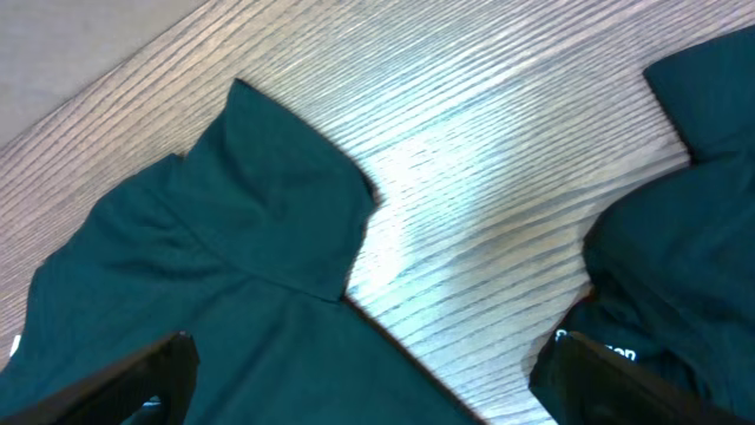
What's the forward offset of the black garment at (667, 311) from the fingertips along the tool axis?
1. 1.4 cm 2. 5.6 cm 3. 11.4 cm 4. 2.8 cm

3. 11.4 cm

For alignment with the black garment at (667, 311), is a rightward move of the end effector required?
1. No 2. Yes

2. Yes

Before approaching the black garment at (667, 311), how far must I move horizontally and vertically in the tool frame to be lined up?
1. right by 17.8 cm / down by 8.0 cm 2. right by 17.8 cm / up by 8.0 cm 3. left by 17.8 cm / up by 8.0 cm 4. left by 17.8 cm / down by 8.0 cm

1. right by 17.8 cm / down by 8.0 cm

